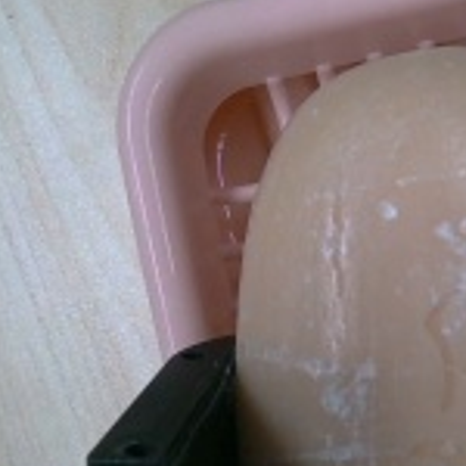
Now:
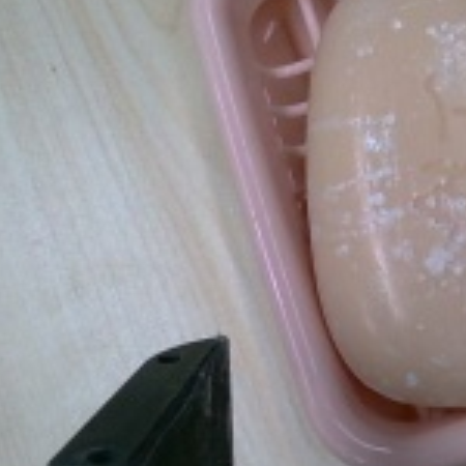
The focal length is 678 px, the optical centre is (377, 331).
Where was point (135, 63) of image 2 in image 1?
[55, 135]
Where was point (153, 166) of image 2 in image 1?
[75, 280]
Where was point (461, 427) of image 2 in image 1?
out of view
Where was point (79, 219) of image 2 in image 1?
out of view
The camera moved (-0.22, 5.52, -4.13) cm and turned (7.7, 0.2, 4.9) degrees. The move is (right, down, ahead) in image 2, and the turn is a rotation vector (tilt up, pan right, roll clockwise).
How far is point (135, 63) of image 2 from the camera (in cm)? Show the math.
In image 1: (55, 135)
Lens distortion: small
With the camera's turn undone = (55, 135) rotated by (-7.7, -0.2, -4.9) degrees = (49, 258)
Shift in y = 258 − 63 = 195 px
Pixels from centre = 258 − 331 = -73 px
Depth = (focal length × move down − pixels from centre × move ahead) / shift = (678 × 5.52 − (-73) × (-4.13)) / 195 = (3742.56 − 301.49) / 195 = 3441.07 / 195 = 17.6 cm
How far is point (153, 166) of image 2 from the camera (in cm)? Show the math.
In image 1: (75, 280)
Lens distortion: small
With the camera's turn undone = (75, 280) rotated by (-7.7, -0.2, -4.9) degrees = (72, 397)
Shift in y = 397 − 166 = 231 px
Pixels from centre = 397 − 331 = 66 px
Depth = (focal length × move down − pixels from centre × move ahead) / shift = (678 × 5.52 − 66 × (-4.13)) / 231 = (3742.56 − (-272.58)) / 231 = 4015.14 / 231 = 17.4 cm
